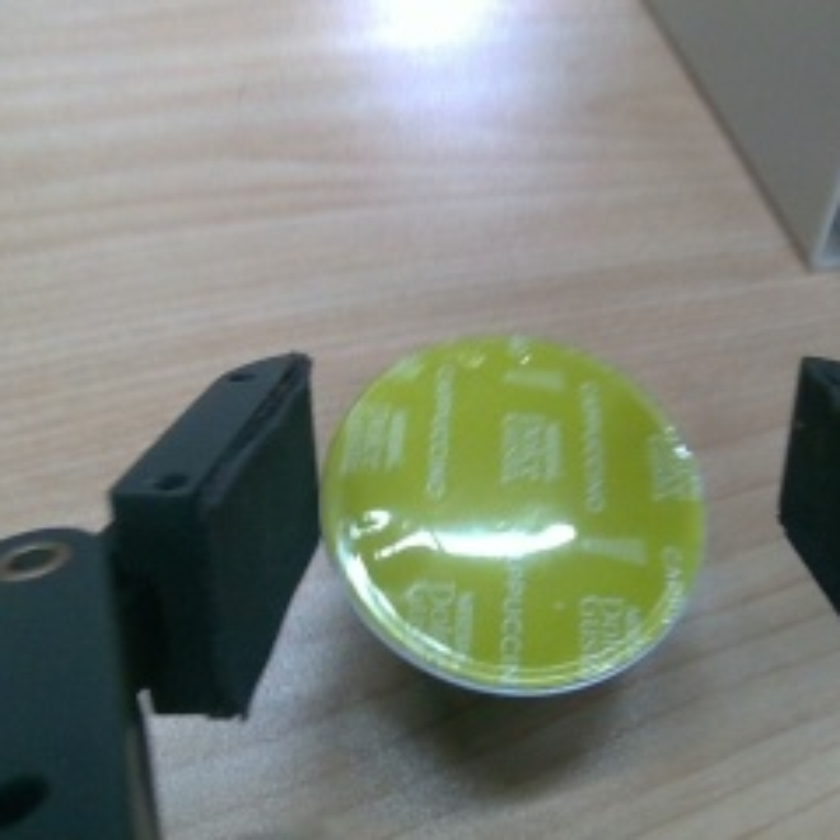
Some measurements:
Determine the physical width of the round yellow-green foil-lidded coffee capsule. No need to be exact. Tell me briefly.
My estimate is 5 cm.
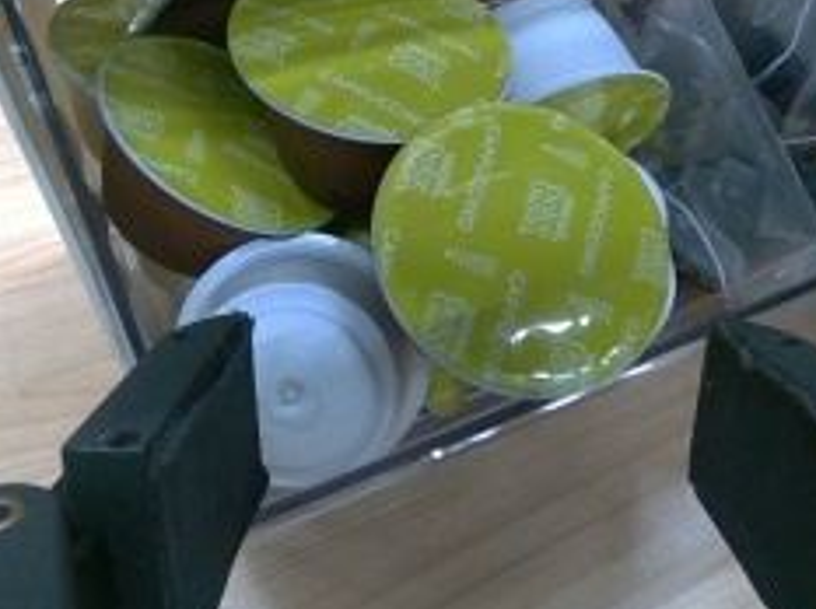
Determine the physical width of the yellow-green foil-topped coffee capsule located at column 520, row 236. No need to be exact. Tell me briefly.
My estimate is 5 cm.
